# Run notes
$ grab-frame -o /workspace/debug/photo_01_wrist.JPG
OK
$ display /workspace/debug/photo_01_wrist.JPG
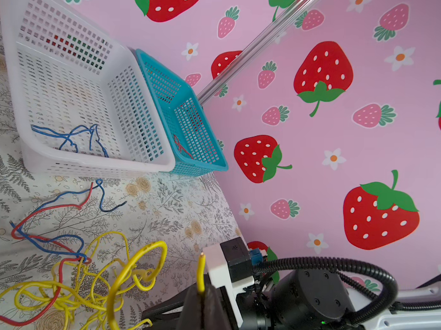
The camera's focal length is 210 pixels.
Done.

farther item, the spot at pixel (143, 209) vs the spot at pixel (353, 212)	the spot at pixel (353, 212)
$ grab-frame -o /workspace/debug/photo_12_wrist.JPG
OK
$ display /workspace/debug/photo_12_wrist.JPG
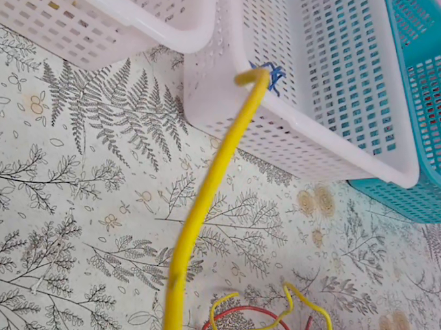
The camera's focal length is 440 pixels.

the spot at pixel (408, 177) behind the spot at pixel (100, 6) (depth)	0.21 m
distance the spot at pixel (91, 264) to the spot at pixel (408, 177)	0.31 m
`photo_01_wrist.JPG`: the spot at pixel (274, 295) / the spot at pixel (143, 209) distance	0.30 m
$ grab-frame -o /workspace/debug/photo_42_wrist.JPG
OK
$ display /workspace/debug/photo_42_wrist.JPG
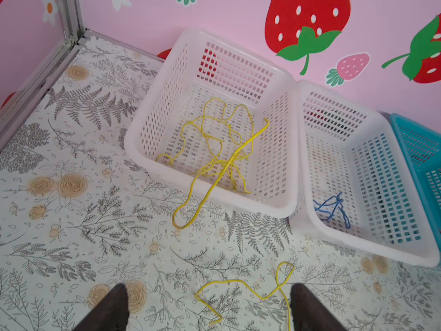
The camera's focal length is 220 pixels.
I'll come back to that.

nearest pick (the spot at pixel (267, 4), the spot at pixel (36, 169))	the spot at pixel (36, 169)
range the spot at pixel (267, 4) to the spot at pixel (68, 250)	0.55 m
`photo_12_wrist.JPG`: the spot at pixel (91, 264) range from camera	0.29 m
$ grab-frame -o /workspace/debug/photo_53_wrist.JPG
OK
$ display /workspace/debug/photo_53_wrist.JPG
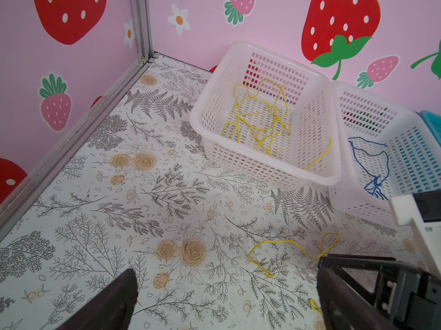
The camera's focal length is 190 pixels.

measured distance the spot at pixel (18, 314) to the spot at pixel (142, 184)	0.20 m
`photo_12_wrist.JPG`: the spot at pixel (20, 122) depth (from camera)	0.29 m
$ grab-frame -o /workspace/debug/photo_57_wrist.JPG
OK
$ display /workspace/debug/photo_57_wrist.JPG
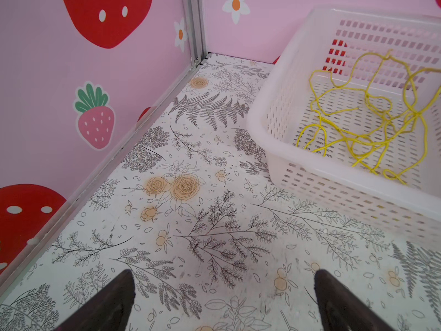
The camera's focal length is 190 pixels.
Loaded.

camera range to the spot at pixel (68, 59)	0.25 m
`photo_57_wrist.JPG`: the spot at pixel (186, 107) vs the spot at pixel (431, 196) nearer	the spot at pixel (431, 196)
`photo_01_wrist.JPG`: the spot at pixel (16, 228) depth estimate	0.25 m
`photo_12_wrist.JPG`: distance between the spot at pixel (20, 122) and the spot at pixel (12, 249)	0.09 m
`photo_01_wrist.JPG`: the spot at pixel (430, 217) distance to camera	0.60 m
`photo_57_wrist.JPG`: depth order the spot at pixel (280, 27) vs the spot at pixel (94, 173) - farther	the spot at pixel (280, 27)
